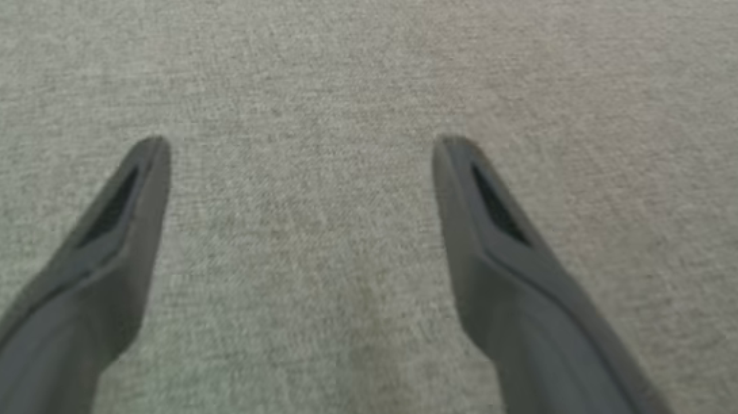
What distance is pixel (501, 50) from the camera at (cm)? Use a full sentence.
In camera coordinates, pixel (501, 50) has a depth of 21.3 centimeters.
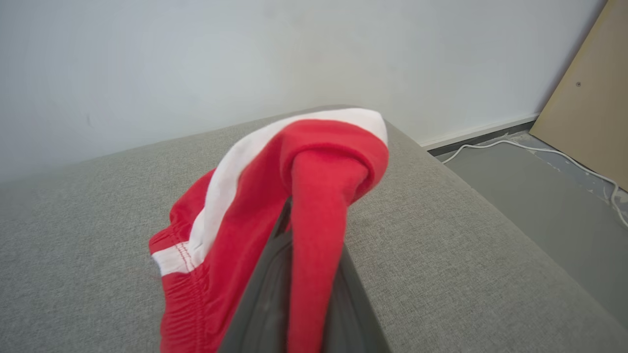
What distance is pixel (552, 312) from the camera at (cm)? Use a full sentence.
In camera coordinates, pixel (552, 312) has a depth of 15.7 centimeters.
